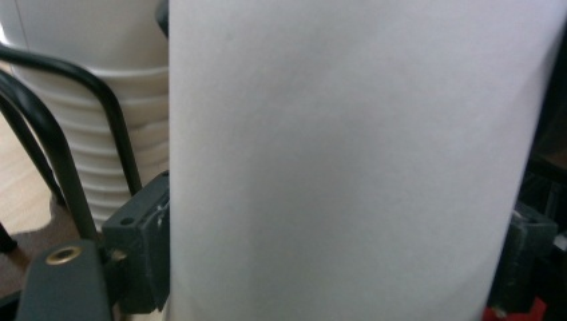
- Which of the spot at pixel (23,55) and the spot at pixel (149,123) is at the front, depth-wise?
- The spot at pixel (23,55)
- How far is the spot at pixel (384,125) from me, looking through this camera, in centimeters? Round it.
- 5 centimeters
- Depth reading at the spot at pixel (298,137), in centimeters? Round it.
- 5 centimeters
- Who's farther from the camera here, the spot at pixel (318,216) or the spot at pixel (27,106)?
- The spot at pixel (27,106)
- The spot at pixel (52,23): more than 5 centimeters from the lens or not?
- Yes
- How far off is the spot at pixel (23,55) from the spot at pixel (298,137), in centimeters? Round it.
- 12 centimeters
